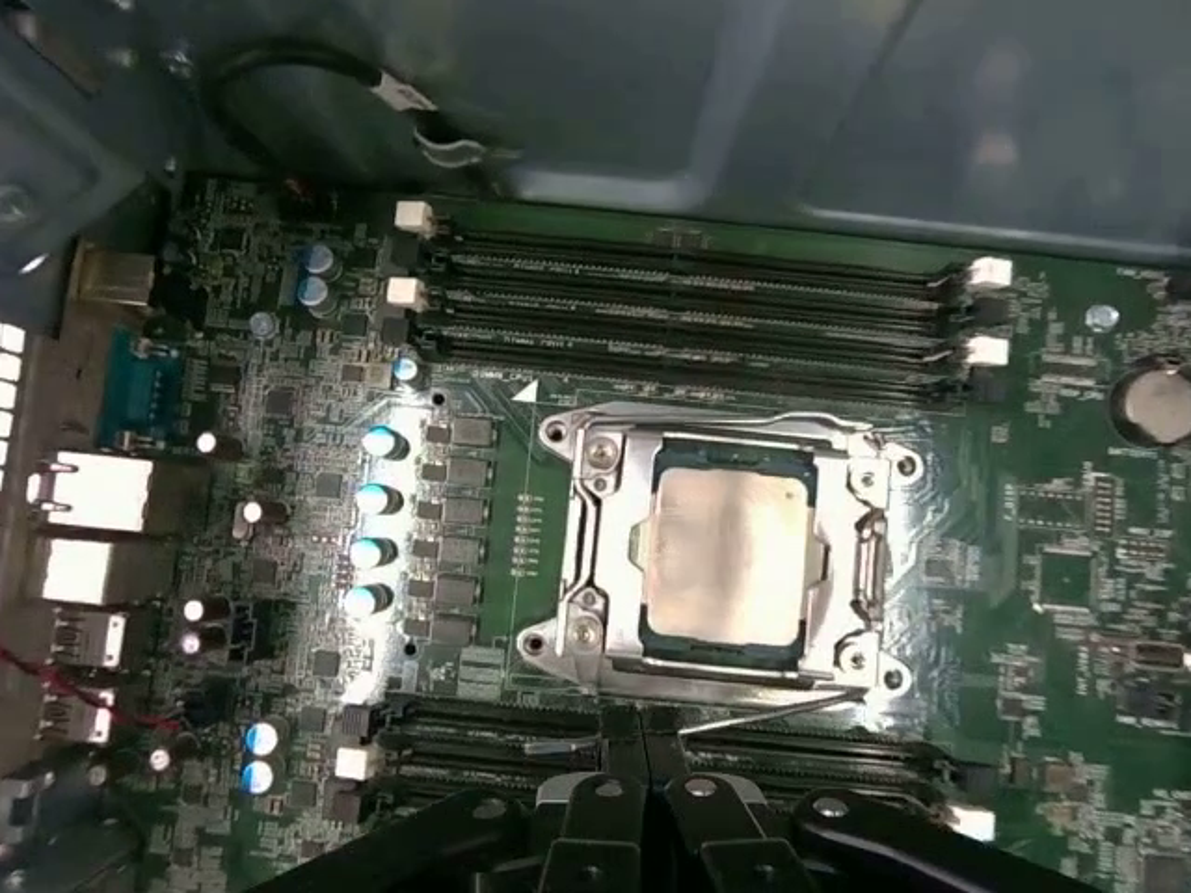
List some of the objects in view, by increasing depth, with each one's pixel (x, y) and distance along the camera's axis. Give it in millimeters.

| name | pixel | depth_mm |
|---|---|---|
| black cable | [218, 73] | 148 |
| red wire | [49, 676] | 175 |
| blue capacitor | [257, 778] | 180 |
| blue capacitor | [261, 739] | 181 |
| black RAM slot | [402, 709] | 183 |
| blue capacitor | [361, 601] | 185 |
| blue capacitor | [365, 553] | 185 |
| black RAM slot | [419, 746] | 186 |
| blue capacitor | [371, 499] | 186 |
| blue capacitor | [382, 441] | 188 |
| blue capacitor | [313, 293] | 191 |
| blue capacitor | [321, 261] | 192 |
| green motherboard | [389, 519] | 194 |
| black RAM slot | [853, 384] | 197 |
| black RAM slot | [490, 270] | 197 |
| black RAM slot | [823, 345] | 198 |
| black RAM slot | [812, 307] | 198 |
| black RAM slot | [693, 261] | 199 |

